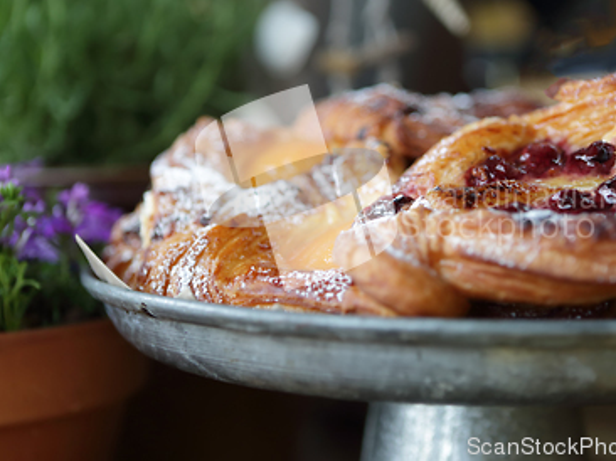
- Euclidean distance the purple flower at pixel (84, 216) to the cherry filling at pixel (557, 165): 15 centimeters
